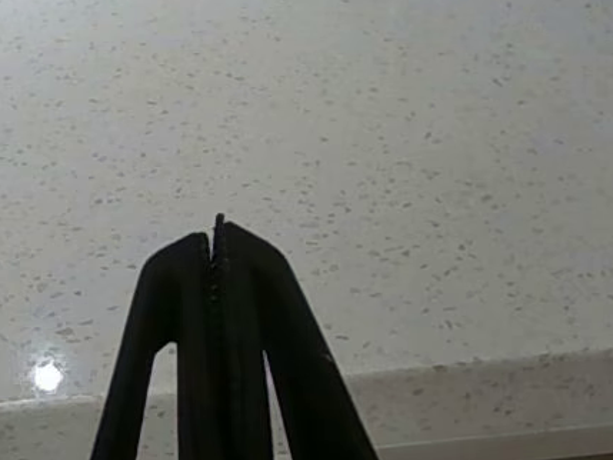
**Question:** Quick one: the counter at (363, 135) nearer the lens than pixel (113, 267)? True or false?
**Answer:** False.

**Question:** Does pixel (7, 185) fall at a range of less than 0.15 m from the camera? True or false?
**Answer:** False.

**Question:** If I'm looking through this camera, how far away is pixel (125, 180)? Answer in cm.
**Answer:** ~37.2 cm.

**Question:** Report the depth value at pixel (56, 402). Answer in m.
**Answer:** ~0.277 m.

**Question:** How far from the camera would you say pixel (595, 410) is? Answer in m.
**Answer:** ~0.321 m.

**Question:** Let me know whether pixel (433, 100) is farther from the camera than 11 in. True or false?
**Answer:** True.

